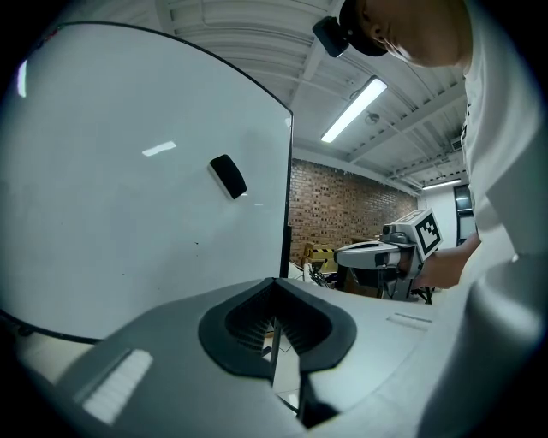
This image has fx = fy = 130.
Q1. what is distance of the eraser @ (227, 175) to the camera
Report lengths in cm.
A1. 30.5cm

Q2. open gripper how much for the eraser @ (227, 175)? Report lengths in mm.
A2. 59mm

